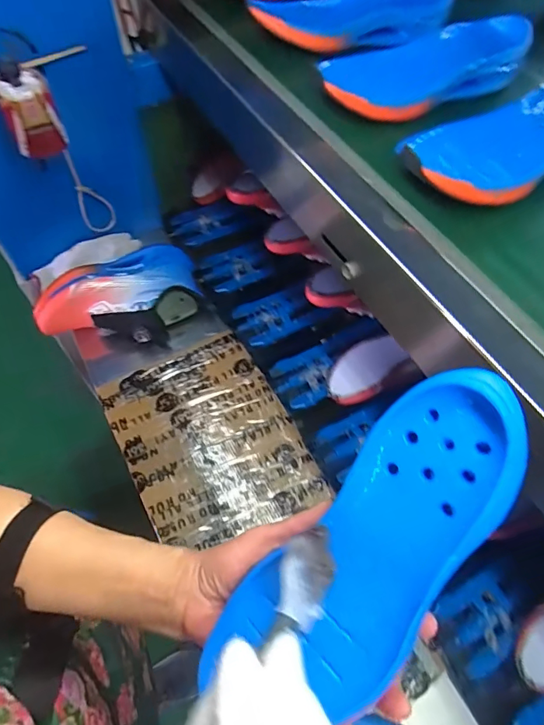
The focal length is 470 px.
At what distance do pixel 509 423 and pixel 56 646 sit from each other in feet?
1.296

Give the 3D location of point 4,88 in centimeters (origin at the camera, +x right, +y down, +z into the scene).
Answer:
(-33.0, -33.8, 56.5)

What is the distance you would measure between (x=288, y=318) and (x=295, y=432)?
239mm

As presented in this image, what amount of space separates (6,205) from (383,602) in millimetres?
849

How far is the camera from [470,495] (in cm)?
25.8

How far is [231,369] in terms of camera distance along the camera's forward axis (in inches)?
29.59

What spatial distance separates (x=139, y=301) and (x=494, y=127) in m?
0.534

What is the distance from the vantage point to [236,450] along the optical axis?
0.684 m

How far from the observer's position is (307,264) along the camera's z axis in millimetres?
892

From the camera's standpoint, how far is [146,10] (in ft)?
2.059

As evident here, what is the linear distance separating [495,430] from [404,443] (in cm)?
4.9

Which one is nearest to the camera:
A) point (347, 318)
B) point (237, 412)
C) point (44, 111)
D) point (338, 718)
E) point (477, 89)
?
point (338, 718)

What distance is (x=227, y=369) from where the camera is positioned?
751 mm

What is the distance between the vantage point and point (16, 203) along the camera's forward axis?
79.2cm

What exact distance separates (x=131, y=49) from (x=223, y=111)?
167 millimetres

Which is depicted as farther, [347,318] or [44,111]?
[347,318]

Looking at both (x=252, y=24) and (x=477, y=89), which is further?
(x=252, y=24)

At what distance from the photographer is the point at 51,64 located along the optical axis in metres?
0.607

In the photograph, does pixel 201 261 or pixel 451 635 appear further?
pixel 201 261

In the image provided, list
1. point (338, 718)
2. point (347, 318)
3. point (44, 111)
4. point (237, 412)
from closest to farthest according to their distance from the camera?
point (338, 718), point (44, 111), point (237, 412), point (347, 318)

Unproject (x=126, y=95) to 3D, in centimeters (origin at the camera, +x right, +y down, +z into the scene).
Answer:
(-22.4, -41.2, 71.0)

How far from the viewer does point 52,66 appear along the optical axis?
0.615 m

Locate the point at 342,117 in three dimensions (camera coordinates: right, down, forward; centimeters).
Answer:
(7.3, -25.4, 48.2)
